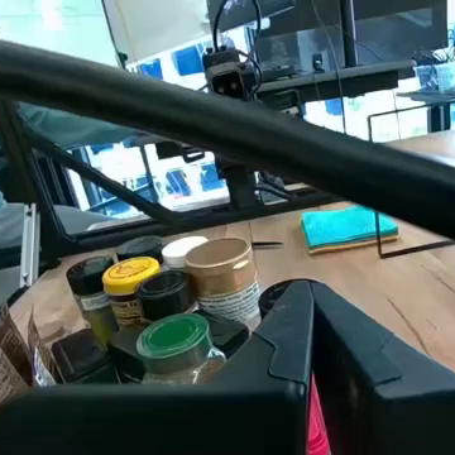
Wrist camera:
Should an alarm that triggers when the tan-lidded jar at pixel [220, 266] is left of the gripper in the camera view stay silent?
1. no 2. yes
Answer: 1.
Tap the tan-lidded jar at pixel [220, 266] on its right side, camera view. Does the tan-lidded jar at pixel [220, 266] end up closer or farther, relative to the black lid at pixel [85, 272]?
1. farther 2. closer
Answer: 2.
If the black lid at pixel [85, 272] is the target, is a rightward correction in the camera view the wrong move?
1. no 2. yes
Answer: 2.
